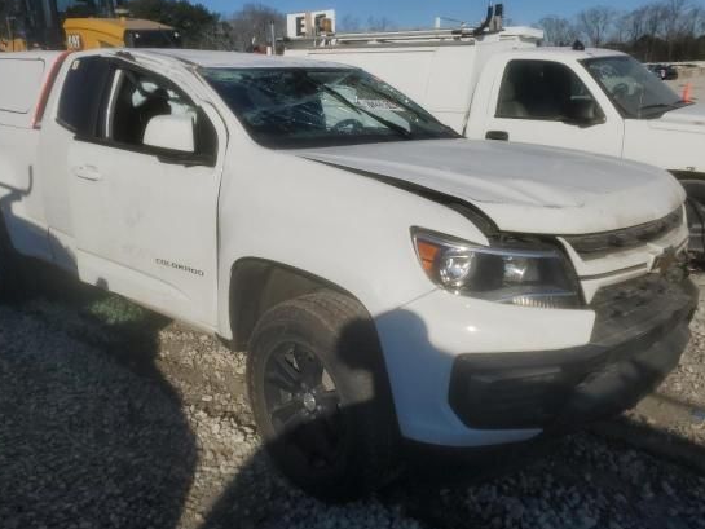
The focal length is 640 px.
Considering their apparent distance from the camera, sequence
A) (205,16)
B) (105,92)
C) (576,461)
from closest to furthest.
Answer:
(576,461) → (105,92) → (205,16)

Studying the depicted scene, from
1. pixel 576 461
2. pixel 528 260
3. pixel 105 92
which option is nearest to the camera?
pixel 528 260

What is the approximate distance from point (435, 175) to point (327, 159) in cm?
48

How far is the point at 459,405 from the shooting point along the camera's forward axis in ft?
7.08

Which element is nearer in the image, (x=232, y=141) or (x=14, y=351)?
(x=232, y=141)

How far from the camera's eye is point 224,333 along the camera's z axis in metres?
3.01

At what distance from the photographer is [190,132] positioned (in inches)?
118

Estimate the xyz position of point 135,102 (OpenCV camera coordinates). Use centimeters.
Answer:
(-129, -96, 372)

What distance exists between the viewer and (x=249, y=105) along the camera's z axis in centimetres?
314

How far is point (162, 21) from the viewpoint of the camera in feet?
102

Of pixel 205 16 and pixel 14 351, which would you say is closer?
pixel 14 351

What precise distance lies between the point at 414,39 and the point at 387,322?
6.12 m

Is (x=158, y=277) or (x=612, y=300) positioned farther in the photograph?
(x=158, y=277)

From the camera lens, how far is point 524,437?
2.24m

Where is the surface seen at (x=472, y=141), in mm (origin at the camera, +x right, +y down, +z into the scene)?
(699, -716, 3709)

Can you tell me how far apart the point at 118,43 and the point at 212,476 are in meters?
10.0

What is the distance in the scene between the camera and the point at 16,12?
12297 mm

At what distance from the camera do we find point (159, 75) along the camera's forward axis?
132 inches

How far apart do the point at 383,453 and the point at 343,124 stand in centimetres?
182

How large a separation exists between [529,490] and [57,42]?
40.7ft

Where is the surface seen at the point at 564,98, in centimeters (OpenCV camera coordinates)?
(197, -154, 593)

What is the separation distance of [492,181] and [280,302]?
104 cm

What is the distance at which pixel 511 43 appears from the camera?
288 inches
